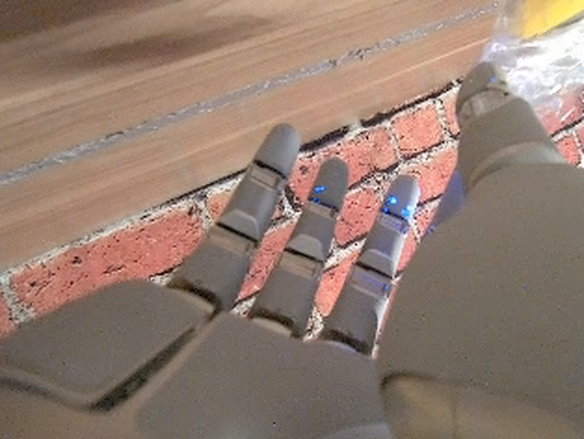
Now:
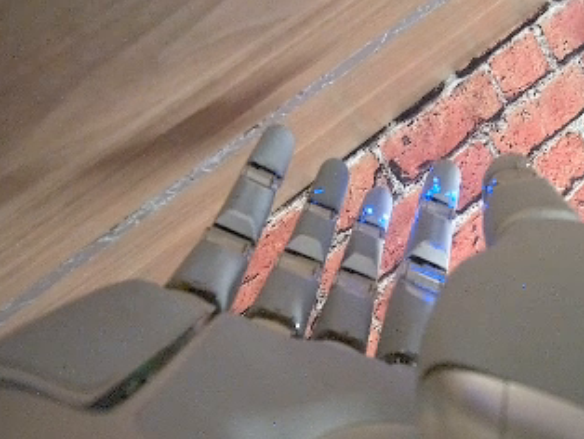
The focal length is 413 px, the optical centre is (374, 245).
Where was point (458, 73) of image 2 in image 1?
[363, 122]
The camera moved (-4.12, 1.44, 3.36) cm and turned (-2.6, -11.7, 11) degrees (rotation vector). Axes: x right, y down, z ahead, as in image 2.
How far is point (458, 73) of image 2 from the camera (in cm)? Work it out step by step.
Same point in image 1: (363, 122)
Lens distortion: small, but non-square pixels can throw off triangulation
Depth ≈ 54.8 cm
